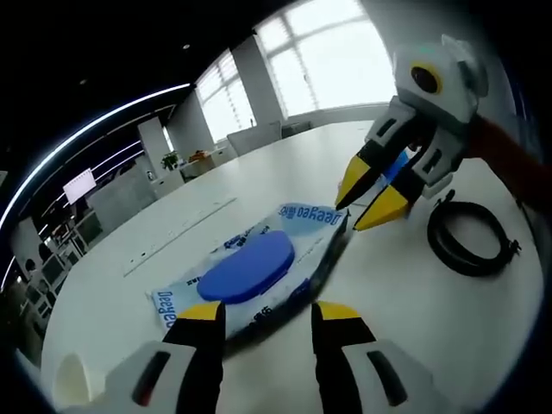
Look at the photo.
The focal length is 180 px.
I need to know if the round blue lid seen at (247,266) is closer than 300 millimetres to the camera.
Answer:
Yes
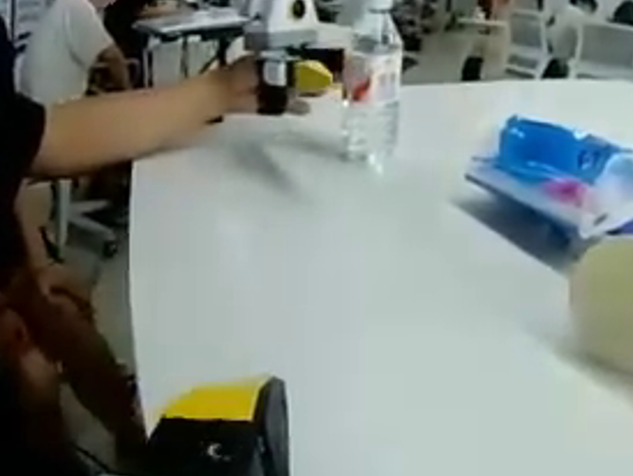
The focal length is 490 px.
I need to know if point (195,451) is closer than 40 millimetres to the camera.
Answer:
No
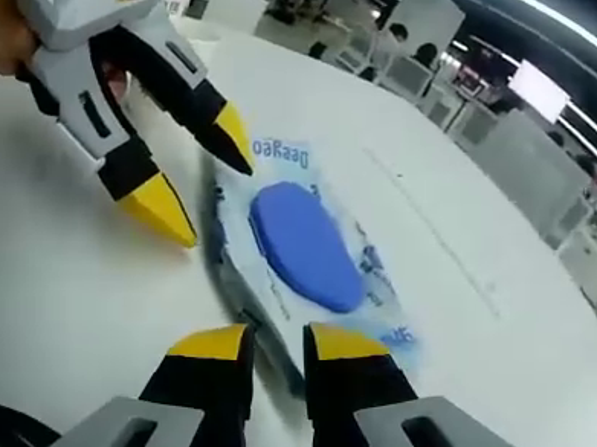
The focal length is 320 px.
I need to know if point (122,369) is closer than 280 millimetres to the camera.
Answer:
Yes
